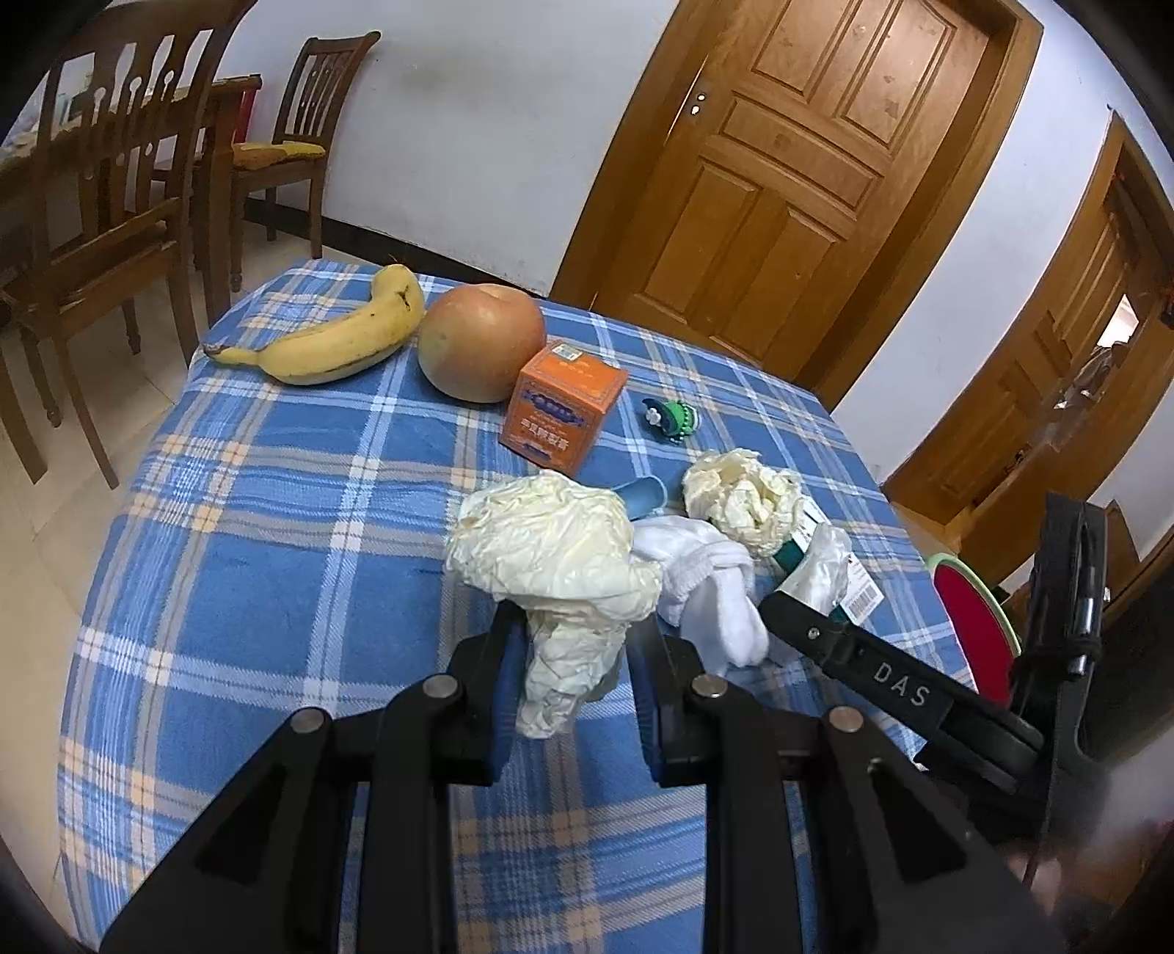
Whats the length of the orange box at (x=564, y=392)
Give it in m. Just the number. 0.062
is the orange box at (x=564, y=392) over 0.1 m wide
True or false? False.
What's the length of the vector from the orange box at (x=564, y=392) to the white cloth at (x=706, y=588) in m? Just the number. 0.105
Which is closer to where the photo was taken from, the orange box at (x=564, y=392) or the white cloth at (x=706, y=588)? white cloth
